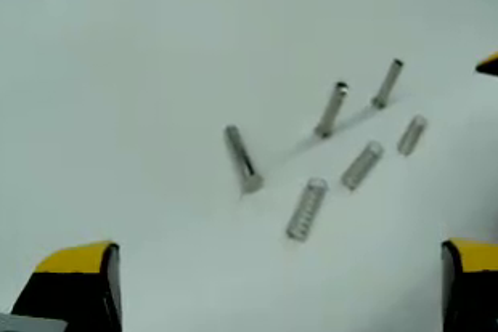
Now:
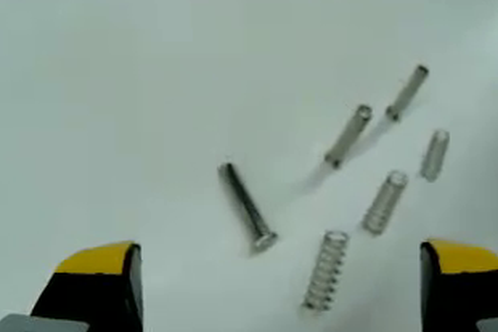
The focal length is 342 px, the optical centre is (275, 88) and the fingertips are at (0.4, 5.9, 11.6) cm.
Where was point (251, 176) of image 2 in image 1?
[249, 139]
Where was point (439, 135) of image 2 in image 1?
[417, 120]
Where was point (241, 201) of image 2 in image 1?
[239, 155]
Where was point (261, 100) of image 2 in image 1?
[265, 86]
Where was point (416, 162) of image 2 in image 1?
[395, 139]
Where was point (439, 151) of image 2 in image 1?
[415, 132]
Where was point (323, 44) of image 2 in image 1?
[323, 47]
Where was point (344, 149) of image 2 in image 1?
[330, 123]
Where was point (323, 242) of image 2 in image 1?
[306, 189]
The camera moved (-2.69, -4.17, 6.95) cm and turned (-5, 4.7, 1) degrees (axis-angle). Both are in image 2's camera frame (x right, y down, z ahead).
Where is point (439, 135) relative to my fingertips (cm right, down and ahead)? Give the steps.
Match in image 1: (417, 120)
Lens distortion: too large to triangulate
Estimated depth: about 28.6 cm
Right of the camera: about 15.1 cm
Down from the camera: about 4.4 cm
Offset = (right, down, depth) - fingertips = (15.1, 4.4, 28.6) - (0.4, 5.9, 11.6) = (14.7, -1.5, 17.0) cm
Between the fingers? no
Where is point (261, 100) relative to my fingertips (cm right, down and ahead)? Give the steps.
Match in image 1: (265, 86)
Lens distortion: small
Corrected for the turn = (265, 86) rotated by (5, -4.7, -1) degrees = (236, 56)
Disparity in y = 56 - 100 = -44 px
Pixels from centre = 56 - 88 = -32 px
Depth = (focal length * move down - pixels from centre * move ahead) / disparity = (342 * (-4.17) - (-32) * 6.95) / (-44) = (-1426.14 - (-222.4)) / (-44) = -1203.74 / (-44) = 27.4 cm
Right of the camera = (x - centre x) * depth / focal length = (261 - 275) * 27.4 / 342 = -1.1 cm
Down from the camera = (y - centre y) * depth / focal length = (100 - 88) * 27.4 / 342 = 1.0 cm
Offset = (right, down, depth) - fingertips = (-1.1, 1.0, 27.4) - (0.4, 5.9, 11.6) = (-1.5, -4.9, 15.8) cm
Between the fingers? no
